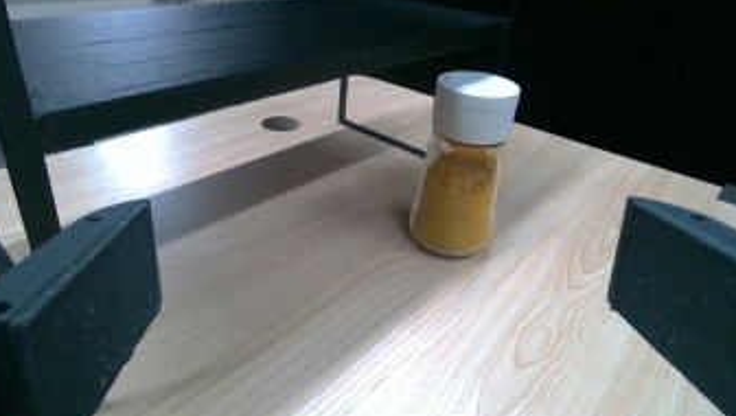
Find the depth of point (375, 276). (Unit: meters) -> 0.385 meters
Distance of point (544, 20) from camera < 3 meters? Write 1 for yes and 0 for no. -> 1
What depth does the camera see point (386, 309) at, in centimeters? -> 35.5 centimeters
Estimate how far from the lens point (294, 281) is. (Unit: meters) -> 0.369 meters
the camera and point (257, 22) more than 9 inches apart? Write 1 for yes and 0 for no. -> 1
